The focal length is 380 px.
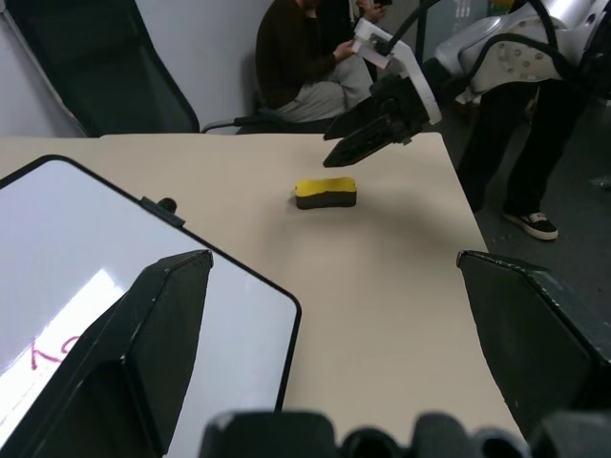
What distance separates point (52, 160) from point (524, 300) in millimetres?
272

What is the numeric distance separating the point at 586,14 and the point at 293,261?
1.010 feet

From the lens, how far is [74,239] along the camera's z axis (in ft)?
0.699

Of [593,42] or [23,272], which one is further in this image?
[593,42]

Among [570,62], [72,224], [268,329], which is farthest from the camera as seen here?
[570,62]

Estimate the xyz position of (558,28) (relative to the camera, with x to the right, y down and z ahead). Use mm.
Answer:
(204, -164, 294)

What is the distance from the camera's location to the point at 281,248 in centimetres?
35.9

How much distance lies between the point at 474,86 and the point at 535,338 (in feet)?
1.150

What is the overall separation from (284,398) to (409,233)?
202 mm

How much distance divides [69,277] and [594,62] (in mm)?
396

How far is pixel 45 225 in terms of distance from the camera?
20.7cm

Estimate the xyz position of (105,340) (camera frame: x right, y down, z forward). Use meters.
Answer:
(-0.033, 0.018, 0.062)

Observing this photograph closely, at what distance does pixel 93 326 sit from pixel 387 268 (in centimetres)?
28.2

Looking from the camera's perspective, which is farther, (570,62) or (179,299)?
(570,62)

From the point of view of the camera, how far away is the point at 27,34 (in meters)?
0.811

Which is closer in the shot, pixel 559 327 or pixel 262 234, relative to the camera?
pixel 559 327

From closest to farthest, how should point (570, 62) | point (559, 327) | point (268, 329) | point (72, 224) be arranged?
point (559, 327) → point (72, 224) → point (268, 329) → point (570, 62)

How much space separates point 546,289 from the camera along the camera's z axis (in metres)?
0.070

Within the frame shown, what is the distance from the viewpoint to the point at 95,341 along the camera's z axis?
0.202 feet

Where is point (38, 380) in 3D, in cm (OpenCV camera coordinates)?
(-11.5, 6.5, 16.0)

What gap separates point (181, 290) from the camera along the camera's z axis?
8.1 centimetres

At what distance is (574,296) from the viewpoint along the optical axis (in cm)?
6.8

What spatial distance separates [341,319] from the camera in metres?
0.278
